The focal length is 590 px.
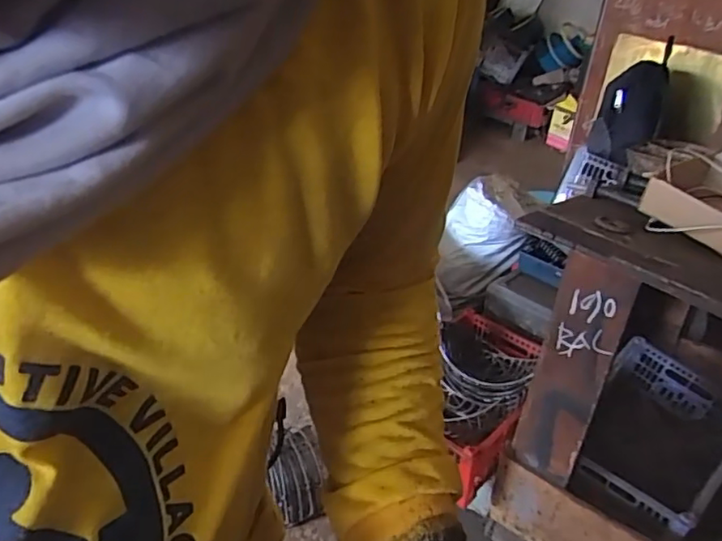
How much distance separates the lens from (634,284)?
2.932 feet

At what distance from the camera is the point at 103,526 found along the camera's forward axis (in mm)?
226

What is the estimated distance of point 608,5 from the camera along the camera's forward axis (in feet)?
5.755

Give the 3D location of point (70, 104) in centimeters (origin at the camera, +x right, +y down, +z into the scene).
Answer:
(-6.9, -3.9, 14.2)

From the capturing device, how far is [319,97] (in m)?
0.199

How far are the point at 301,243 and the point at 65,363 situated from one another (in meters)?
0.089

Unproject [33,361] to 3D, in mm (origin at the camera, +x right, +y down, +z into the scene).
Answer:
(-101, 28, 184)

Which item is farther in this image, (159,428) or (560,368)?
(560,368)

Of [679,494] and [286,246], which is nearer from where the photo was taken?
[286,246]

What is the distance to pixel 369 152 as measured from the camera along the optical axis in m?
0.219

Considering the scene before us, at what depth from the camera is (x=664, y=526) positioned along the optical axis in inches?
43.69

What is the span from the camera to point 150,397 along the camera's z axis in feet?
0.778

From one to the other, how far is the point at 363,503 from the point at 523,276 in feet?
4.404

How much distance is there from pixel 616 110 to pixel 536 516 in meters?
0.995

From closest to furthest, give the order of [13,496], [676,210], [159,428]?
[13,496] < [159,428] < [676,210]

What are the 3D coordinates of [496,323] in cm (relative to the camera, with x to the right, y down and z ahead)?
(35.9, 14.1, 155.9)

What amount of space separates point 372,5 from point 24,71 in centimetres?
11.3

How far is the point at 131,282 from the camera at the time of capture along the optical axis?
0.189 meters

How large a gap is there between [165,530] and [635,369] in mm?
1441

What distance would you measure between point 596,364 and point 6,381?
961 millimetres

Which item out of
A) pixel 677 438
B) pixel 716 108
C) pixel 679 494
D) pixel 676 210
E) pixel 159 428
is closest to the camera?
pixel 159 428

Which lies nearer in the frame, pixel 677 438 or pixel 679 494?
pixel 679 494

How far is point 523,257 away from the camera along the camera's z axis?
1.601m
